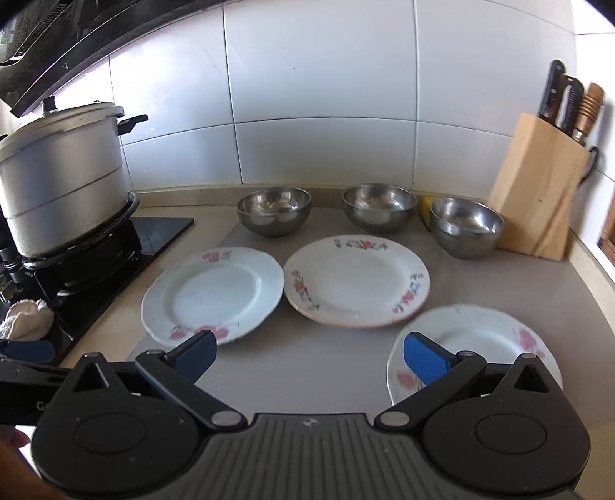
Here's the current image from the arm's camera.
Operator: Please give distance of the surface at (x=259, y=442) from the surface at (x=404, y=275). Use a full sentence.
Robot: Going straight from the surface at (x=259, y=442) to the surface at (x=404, y=275) covers 30cm.
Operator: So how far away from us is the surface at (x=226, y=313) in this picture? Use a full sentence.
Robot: Relative to the camera, the surface at (x=226, y=313) sits at a depth of 29cm.
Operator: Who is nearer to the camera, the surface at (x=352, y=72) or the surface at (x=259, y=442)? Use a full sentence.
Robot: Of the surface at (x=259, y=442) and the surface at (x=352, y=72), the one nearer the lens is the surface at (x=259, y=442).
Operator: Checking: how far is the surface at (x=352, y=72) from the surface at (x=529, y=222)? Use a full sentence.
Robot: The vector from the surface at (x=352, y=72) to the surface at (x=529, y=222) has a length of 36cm.
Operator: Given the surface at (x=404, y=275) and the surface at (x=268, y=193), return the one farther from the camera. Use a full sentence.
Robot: Ranking the surface at (x=404, y=275) and the surface at (x=268, y=193) by depth, the farther comes out as the surface at (x=268, y=193).
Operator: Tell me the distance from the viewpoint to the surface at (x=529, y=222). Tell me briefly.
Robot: The surface at (x=529, y=222) is at a depth of 33cm.
